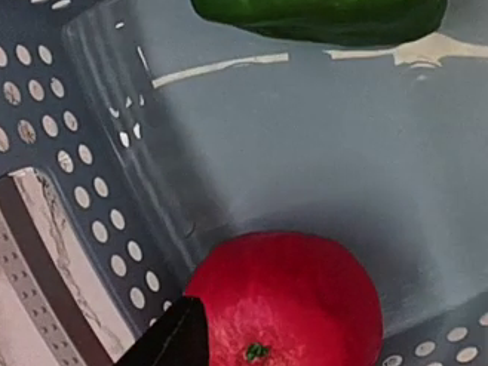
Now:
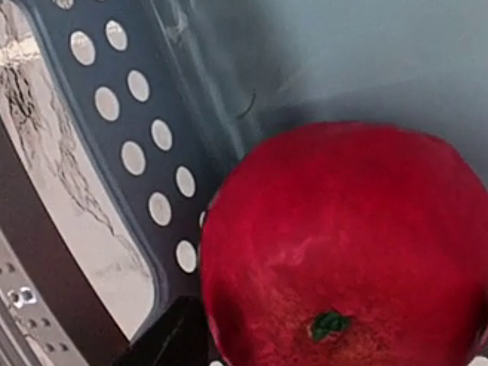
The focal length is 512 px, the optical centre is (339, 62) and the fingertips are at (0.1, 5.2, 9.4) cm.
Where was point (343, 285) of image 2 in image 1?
[261, 326]
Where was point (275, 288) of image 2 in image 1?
[223, 329]
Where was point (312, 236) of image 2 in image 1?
[242, 299]
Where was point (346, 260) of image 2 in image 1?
[262, 312]
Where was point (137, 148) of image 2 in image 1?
[120, 260]
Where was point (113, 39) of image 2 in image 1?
[99, 189]
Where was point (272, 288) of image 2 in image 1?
[221, 329]
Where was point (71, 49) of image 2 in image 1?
[76, 198]
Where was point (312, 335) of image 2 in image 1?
[246, 358]
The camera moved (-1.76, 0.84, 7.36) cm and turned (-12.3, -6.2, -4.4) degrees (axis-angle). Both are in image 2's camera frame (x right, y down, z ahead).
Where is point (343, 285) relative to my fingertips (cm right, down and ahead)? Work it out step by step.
Same point in image 1: (261, 326)
Lens distortion: too large to triangulate
Estimated depth ≈ 8.8 cm
Right of the camera ≈ 0.1 cm
Down from the camera ≈ 4.1 cm
From the fingertips = (right, down, depth) − fingertips = (0.1, 4.1, 8.8) − (0.1, 5.2, 9.4) = (0.0, -1.1, -0.6) cm
If I closed now, would that point be between the fingertips? maybe
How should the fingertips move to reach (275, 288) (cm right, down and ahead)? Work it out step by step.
Same point in image 1: (223, 329)
Lens distortion: too large to triangulate
Estimated depth ≈ 8.9 cm
Right of the camera ≈ -1.2 cm
Down from the camera ≈ 4.2 cm
From the fingertips = (right, down, depth) − fingertips = (-1.2, 4.2, 8.9) − (0.1, 5.2, 9.4) = (-1.3, -1.0, -0.5) cm
If I closed now, would that point be between the fingertips? maybe
